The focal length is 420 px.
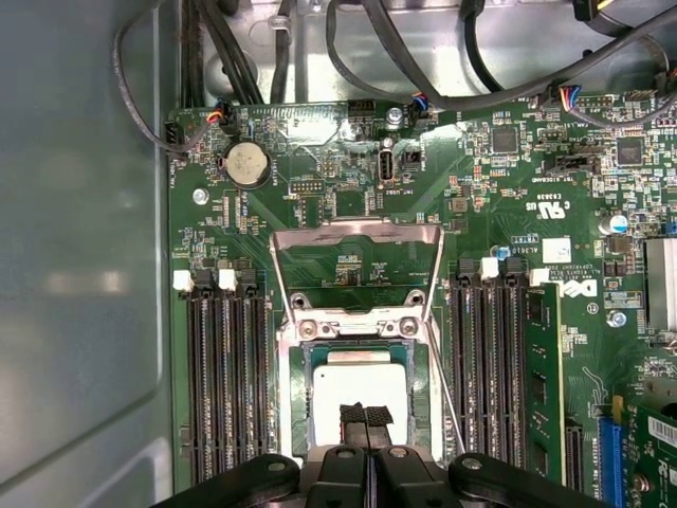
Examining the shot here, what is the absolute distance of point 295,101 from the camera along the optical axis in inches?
8.54

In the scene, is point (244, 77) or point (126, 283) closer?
point (126, 283)

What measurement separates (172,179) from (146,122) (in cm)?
2.8

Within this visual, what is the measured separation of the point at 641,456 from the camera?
0.556 feet

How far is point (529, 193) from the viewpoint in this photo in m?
0.197

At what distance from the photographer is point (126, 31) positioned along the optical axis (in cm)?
16.7

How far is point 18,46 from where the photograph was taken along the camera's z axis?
116 mm

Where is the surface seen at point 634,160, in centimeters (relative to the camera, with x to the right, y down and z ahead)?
(13.9, -4.7, 19.4)

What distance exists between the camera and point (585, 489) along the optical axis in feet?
0.633

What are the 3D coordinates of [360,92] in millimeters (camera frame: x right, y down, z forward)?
(11, -85, 213)

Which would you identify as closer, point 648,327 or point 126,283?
point 126,283

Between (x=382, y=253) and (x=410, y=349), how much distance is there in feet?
0.153

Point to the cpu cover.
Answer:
(358, 224)

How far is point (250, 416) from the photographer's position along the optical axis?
19.8 cm

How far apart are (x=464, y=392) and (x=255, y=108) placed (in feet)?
0.550

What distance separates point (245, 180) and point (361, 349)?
0.095 m

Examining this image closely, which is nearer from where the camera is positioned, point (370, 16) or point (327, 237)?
point (370, 16)

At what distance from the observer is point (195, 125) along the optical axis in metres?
0.203
